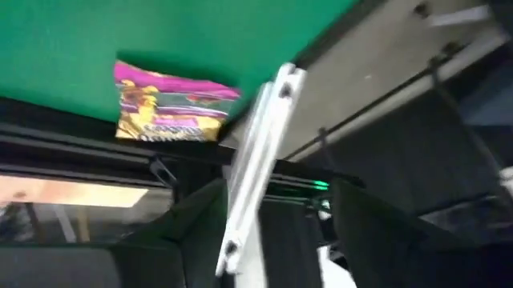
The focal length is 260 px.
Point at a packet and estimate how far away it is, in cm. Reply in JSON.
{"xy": [175, 107], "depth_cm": 20.2}
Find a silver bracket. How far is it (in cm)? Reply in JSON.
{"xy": [278, 95], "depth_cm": 19.5}
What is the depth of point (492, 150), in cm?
101.0
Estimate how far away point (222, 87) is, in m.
0.197
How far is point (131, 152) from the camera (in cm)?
22.5
